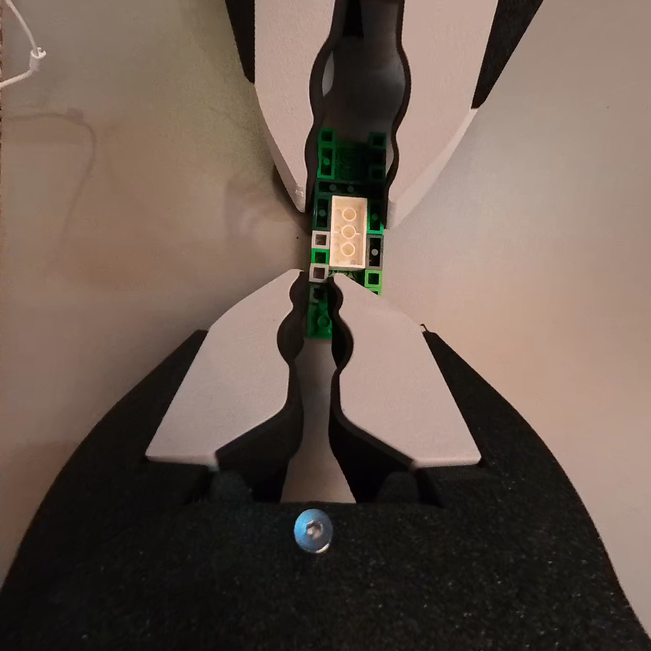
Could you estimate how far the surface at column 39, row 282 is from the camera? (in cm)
15.0 cm.
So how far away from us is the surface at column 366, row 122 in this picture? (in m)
0.164 m.
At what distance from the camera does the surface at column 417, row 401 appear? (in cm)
7.6 cm.
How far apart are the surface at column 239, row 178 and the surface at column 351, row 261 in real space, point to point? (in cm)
7.1 cm.
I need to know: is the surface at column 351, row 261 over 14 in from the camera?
No.
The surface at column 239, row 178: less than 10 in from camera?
Yes.
